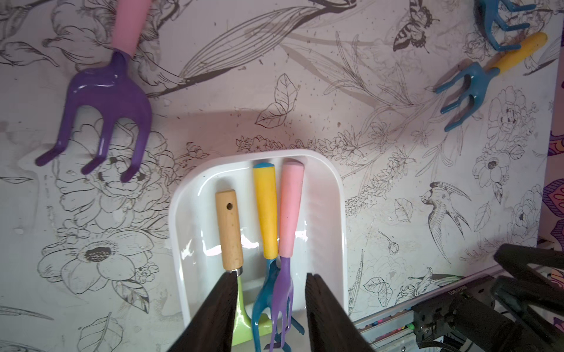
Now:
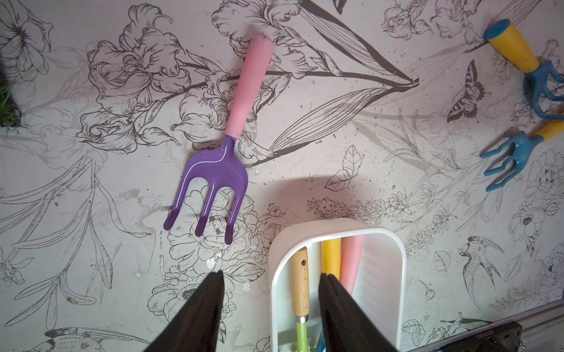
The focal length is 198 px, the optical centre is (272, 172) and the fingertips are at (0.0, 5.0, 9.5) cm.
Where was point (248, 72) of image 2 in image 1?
out of view
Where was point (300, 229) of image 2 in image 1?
[217, 160]
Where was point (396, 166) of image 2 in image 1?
[339, 100]
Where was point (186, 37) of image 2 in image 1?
out of view
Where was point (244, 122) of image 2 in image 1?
[140, 38]
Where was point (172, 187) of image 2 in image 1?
[55, 120]
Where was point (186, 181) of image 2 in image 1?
[69, 110]
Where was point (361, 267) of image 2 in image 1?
[308, 216]
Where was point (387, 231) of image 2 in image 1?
[317, 155]
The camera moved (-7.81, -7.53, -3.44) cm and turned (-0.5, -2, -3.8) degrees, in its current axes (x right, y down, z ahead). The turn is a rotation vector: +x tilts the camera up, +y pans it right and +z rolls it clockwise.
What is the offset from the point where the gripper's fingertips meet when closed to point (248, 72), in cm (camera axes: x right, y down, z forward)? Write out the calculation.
Match in image 1: out of view, so can't triangulate
Estimated depth ≈ 20.2 cm
Right of the camera ≈ -2.4 cm
Down from the camera ≈ -9.7 cm
Offset = (right, down, depth) − fingertips = (-2.4, -9.7, 20.2) − (0.0, 5.0, 9.5) = (-2.4, -14.7, 10.7) cm
Between the fingers? no
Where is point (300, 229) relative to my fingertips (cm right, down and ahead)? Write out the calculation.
Match in image 1: (217, 160)
Lens distortion: small
Corrected for the turn = (217, 160) rotated by (0.5, 2, 3.8) degrees = (225, 155)
Shift in x = 225 − 300 = -75 px
Pixels from centre = 225 − 272 = -47 px
Depth = (focal length × move right − pixels from centre × move ahead) ÷ shift = (198 × (-7.81) − (-47) × (-3.44)) ÷ (-75) = (-1546.38 − 161.68) ÷ (-75) = -1708.06 ÷ (-75) = 22.8 cm
Right of the camera ≈ 3.2 cm
Down from the camera ≈ 6.2 cm
Offset = (right, down, depth) − fingertips = (3.2, 6.2, 22.8) − (0.0, 5.0, 9.5) = (3.2, 1.2, 13.3) cm
Between the fingers? no
